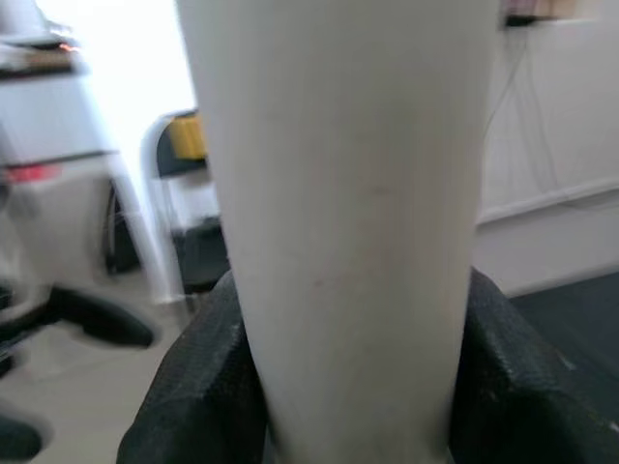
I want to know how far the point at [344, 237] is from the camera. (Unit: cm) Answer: Roughly 5.2 cm.
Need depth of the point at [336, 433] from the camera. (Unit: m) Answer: Estimated at 0.062 m.
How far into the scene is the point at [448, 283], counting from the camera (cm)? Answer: About 5.5 cm.
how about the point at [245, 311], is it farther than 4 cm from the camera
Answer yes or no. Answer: yes
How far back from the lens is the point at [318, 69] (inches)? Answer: 1.8 in or so.
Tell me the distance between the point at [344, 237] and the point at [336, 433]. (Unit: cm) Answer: I get 3.3 cm.
